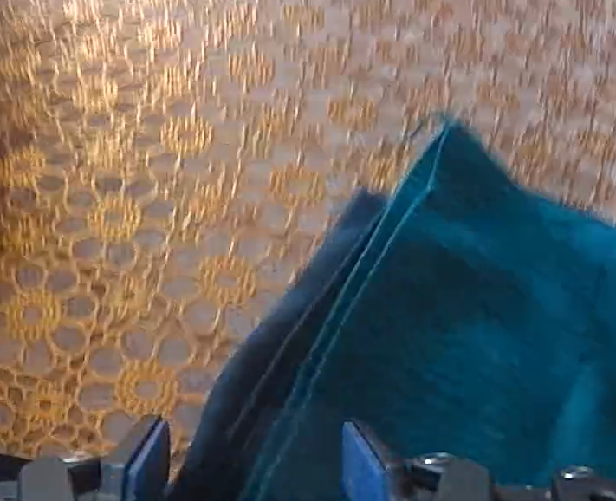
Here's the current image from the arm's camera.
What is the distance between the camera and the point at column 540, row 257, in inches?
Approximately 7.5 inches
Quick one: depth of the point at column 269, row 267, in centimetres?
Approximately 21.7 centimetres
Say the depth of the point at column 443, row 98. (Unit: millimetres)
Approximately 267 millimetres
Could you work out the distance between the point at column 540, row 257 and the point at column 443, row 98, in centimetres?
Approximately 10.3 centimetres
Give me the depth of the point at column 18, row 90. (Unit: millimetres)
Approximately 250 millimetres
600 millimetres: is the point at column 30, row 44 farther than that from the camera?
No
